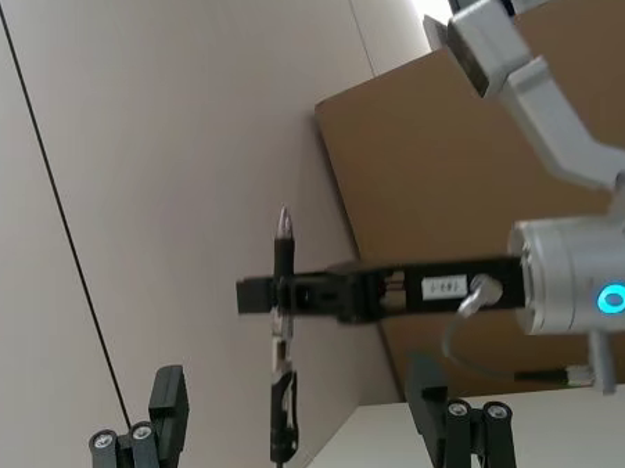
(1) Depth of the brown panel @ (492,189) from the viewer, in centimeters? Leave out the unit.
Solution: 87.8
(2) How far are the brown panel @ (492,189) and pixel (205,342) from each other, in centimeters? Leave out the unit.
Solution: 51.2
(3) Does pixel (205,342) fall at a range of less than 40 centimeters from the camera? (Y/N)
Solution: N
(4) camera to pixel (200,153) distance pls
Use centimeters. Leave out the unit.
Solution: 70.6
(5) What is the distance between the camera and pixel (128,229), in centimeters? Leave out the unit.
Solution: 57.8
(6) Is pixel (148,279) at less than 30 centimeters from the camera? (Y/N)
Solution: N
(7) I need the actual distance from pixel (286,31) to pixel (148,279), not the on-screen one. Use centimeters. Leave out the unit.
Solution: 60.2
